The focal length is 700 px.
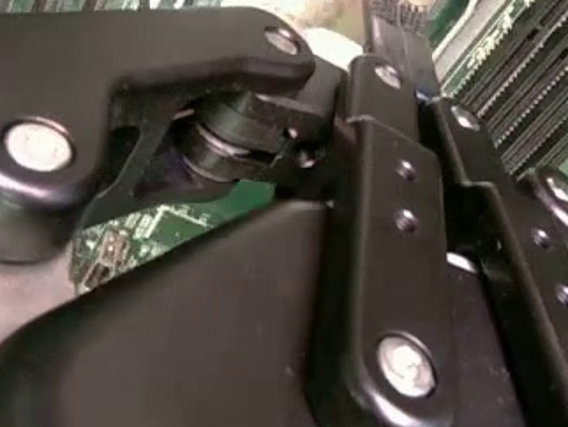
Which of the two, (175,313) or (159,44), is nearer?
(175,313)

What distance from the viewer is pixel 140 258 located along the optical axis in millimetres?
229

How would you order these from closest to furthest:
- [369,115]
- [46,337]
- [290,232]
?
[46,337] → [290,232] → [369,115]

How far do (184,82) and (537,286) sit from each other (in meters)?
0.055

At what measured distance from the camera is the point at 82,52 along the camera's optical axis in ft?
0.290

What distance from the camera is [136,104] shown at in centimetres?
9.4

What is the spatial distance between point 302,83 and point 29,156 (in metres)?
0.056

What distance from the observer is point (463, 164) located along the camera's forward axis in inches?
4.49

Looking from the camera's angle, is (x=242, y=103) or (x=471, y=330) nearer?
(x=471, y=330)

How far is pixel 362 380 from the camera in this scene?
0.065 meters

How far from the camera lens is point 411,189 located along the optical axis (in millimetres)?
95

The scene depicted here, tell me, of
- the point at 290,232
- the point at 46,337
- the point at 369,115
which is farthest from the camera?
the point at 369,115

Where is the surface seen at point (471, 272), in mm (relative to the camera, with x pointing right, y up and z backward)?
(27, -8, -99)

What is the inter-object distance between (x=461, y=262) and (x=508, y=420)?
28 mm

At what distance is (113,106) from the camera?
8.9 cm

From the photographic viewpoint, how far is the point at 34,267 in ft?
0.255

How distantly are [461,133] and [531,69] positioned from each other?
2.51 inches

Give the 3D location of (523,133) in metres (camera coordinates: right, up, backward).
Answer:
(0.066, 0.022, -0.188)

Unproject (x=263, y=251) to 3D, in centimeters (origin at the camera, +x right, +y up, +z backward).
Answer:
(-0.2, -0.4, -8.3)

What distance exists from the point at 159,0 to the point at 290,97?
2.61 inches

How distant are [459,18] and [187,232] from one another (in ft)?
0.345

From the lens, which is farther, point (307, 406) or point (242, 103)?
point (242, 103)

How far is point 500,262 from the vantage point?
0.096 meters
